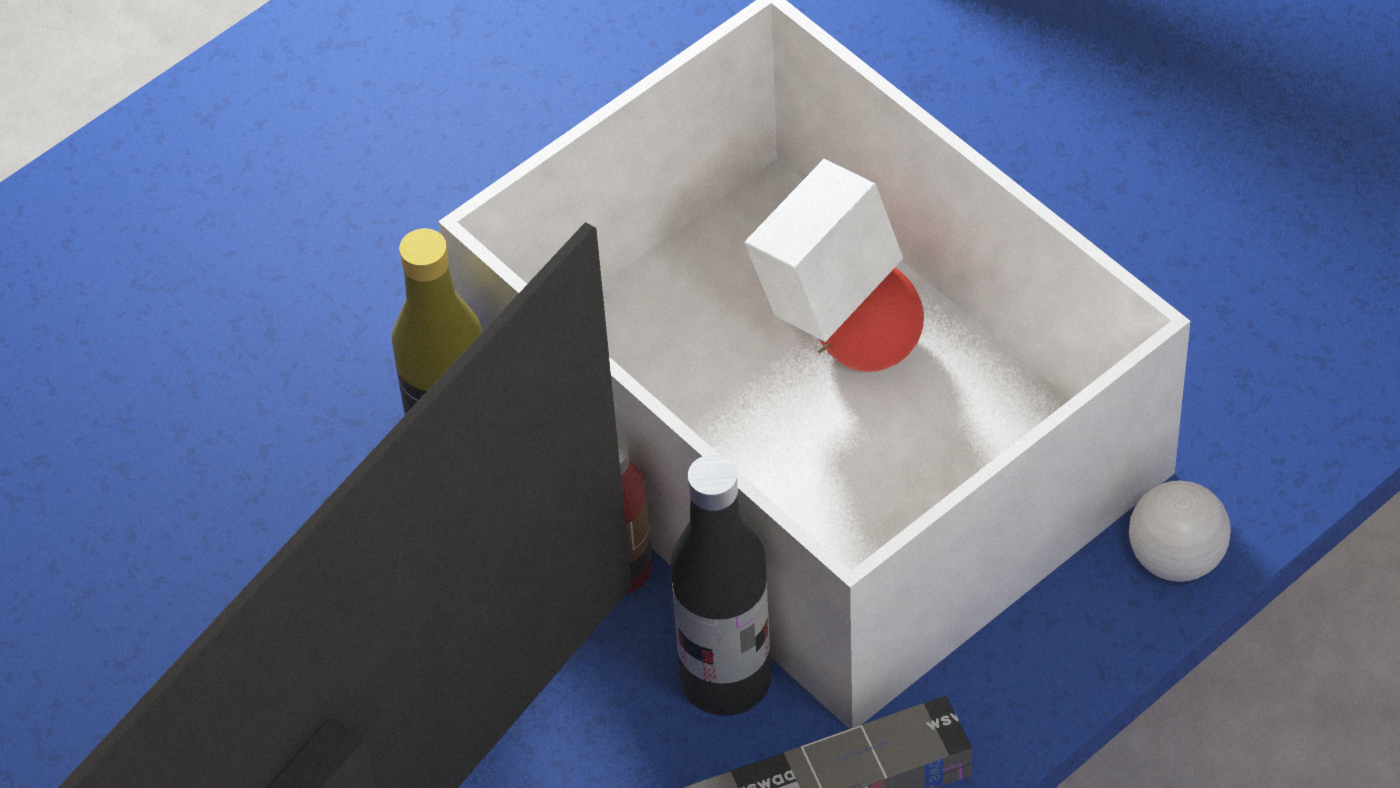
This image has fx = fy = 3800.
How far back from the lens is the point at <370, 114>? Round it.
281 centimeters

What's the z-distance of the box at <824, 249> from the camera? Round it.
252 centimeters

Depth of the bottle at <720, 597> from the viewer? Round it.
237 centimeters

Is the camera more than 110 centimeters away from the ball at <1179, 531>? Answer yes or no.
yes

